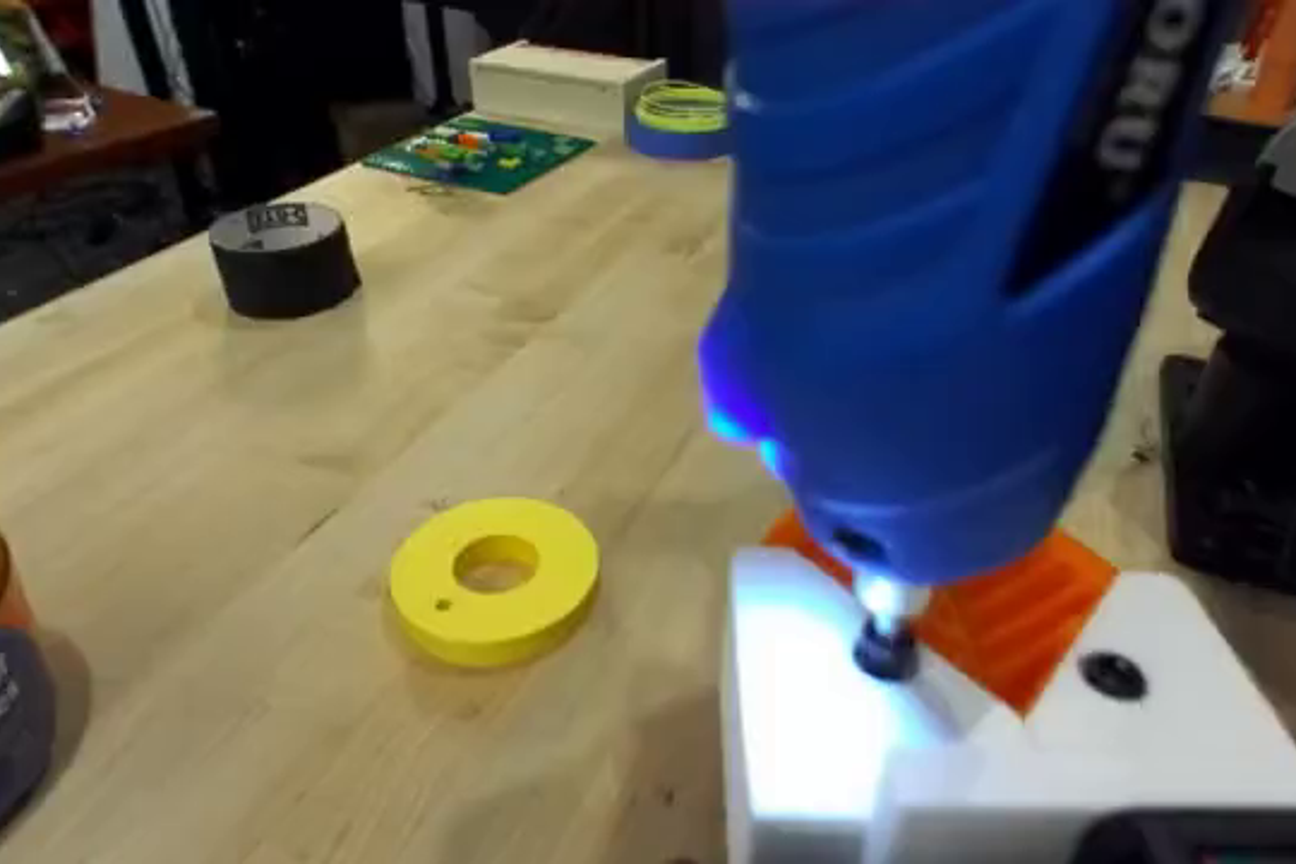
Operator: When you look at this picture and think about how far things are from the camera, which would you say is nearer, the black tape roll or the green board? Answer in a sentence.
Robot: The black tape roll is nearer the lens.
Operator: Let's figure out how wide the black tape roll is. No need to be exact. Answer in a sentence.
Robot: I'd estimate 8 centimetres.
